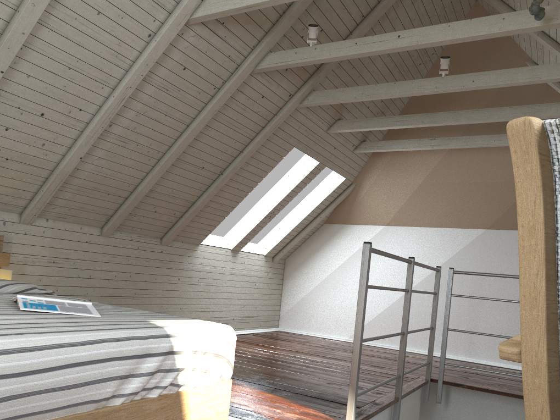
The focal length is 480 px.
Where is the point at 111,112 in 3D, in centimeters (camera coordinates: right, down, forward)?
(-92, -52, 272)

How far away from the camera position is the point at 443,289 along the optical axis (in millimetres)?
4794

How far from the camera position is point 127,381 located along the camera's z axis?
3.86 feet

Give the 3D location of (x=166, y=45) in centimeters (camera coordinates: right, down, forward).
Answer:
(-58, -83, 261)

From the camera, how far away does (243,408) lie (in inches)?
84.8

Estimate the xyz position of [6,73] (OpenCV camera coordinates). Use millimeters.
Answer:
(-1239, -611, 2287)

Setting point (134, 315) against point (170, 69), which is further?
point (170, 69)

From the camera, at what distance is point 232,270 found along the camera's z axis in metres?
4.82

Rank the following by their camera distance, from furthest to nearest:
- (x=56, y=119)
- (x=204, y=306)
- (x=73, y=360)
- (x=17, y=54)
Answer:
(x=204, y=306) > (x=56, y=119) > (x=17, y=54) > (x=73, y=360)

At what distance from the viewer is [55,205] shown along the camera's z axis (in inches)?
120

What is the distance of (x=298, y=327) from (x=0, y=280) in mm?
3989

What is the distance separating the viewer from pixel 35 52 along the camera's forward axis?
230 cm

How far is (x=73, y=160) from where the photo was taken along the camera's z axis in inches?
110

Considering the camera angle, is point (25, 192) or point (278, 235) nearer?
point (25, 192)

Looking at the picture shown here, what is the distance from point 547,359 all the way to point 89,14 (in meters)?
2.40

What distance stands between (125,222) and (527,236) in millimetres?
3386

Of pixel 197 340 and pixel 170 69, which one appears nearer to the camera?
pixel 197 340

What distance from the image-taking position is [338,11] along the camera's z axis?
319cm

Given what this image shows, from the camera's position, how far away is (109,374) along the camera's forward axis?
1.12 m

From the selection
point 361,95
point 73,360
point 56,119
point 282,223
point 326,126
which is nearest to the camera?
point 73,360

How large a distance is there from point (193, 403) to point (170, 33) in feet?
6.24

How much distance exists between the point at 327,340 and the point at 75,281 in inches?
113

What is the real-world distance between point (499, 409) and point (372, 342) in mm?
1712
